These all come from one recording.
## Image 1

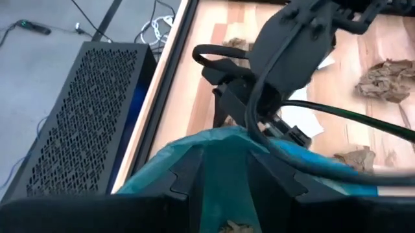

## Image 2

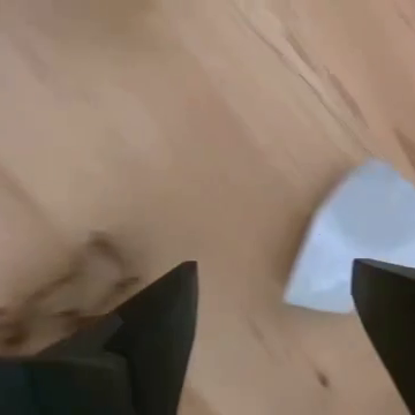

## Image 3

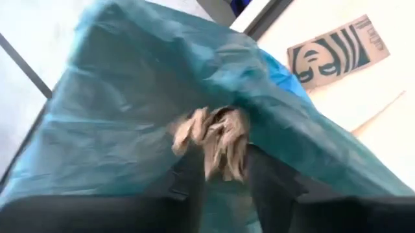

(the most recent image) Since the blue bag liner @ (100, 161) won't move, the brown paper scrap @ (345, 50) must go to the left in the image to meet it.
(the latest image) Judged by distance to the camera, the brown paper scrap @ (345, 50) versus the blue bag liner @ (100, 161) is farther.
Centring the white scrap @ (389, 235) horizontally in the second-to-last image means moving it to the left.
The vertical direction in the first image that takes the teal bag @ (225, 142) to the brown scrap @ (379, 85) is up.
